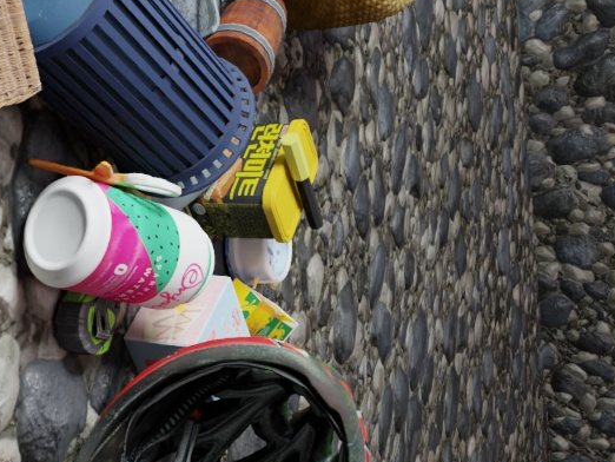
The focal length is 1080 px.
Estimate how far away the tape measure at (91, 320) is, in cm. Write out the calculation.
Edge pixels: (52, 317), (116, 332)
Actual size parallel to the image plane ~ 5.6 cm
Apparent size = sqrt((116 - 52)**2 + (332 - 317)**2) = 66 px
Depth = focal length * actual size / apparent size = 1080 * 5.6 / 66 = 91.6 cm
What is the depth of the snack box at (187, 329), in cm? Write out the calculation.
Edge pixels: (124, 343), (239, 303)
Actual size parallel to the image plane ~ 11.7 cm
Apparent size = sqrt((239 - 124)**2 + (343 - 303)**2) = 122 px
Depth = focal length * actual size / apparent size = 1080 * 11.7 / 122 = 103.6 cm
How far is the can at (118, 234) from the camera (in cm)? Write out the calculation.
Edge pixels: (25, 221), (213, 271)
Actual size parallel to the image plane ~ 16.0 cm
Apparent size = sqrt((213 - 25)**2 + (271 - 221)**2) = 195 px
Depth = focal length * actual size / apparent size = 1080 * 16.0 / 195 = 88.6 cm
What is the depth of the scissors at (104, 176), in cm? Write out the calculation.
Edge pixels: (31, 159), (181, 194)
Actual size parallel to the image plane ~ 12.5 cm
Apparent size = sqrt((181 - 31)**2 + (194 - 159)**2) = 154 px
Depth = focal length * actual size / apparent size = 1080 * 12.5 / 154 = 87.7 cm
